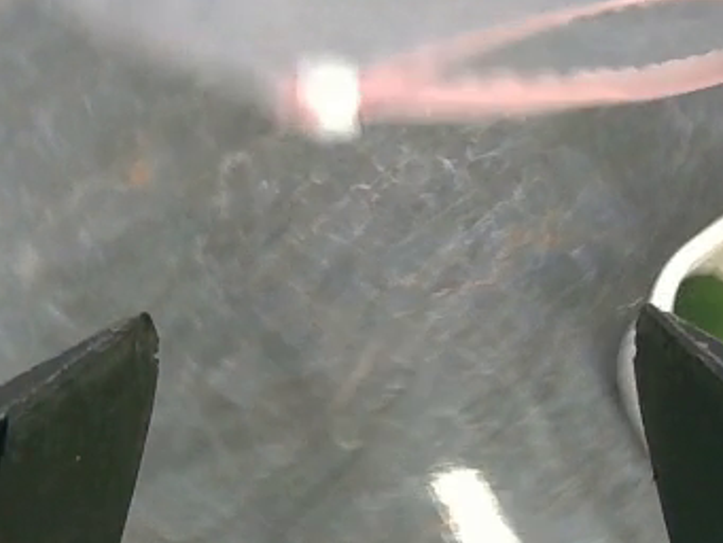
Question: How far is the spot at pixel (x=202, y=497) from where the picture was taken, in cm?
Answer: Approximately 44.4 cm

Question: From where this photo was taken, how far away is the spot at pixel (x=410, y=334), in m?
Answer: Approximately 0.494 m

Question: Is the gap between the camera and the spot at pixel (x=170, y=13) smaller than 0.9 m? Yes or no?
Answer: Yes

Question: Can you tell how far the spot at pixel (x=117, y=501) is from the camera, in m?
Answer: Approximately 0.131 m

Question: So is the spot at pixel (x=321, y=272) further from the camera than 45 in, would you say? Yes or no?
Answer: No

